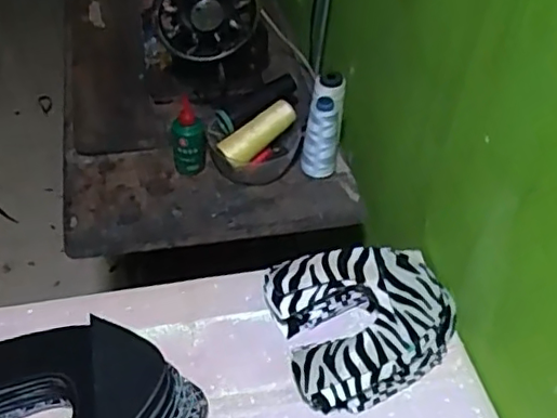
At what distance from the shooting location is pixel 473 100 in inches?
27.60

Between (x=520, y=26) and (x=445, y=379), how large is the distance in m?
0.349

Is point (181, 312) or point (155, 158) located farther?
point (155, 158)

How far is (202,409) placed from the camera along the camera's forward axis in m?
0.657

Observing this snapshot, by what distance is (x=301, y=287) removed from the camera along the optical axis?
0.702m

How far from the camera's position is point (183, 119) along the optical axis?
87.6 cm

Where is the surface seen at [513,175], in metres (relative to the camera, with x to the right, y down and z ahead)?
(0.216, -0.030, 0.644)

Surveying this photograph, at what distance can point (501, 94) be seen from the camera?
648mm

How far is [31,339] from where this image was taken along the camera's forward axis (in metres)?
0.665

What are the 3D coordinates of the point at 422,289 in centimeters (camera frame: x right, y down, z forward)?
(14.6, 8.3, 70.0)

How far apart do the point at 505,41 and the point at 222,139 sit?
398 mm

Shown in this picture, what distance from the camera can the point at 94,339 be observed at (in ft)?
2.125

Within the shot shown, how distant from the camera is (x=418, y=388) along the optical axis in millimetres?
696

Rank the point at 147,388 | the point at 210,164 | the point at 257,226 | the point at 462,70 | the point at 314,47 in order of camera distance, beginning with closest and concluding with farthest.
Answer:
the point at 147,388 < the point at 462,70 < the point at 257,226 < the point at 210,164 < the point at 314,47

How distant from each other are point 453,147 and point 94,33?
0.702 metres

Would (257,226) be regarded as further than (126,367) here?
Yes

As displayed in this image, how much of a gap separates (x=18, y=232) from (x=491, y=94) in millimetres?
1484

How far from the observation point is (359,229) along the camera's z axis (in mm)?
923

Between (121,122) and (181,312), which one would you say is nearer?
(181,312)

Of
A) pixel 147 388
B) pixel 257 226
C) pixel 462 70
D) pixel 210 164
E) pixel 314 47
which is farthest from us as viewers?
pixel 314 47

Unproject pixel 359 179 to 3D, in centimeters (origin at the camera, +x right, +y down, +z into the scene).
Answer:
(11.9, -4.4, 100.8)

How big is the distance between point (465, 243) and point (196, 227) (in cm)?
32.8

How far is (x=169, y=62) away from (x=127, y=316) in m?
0.477
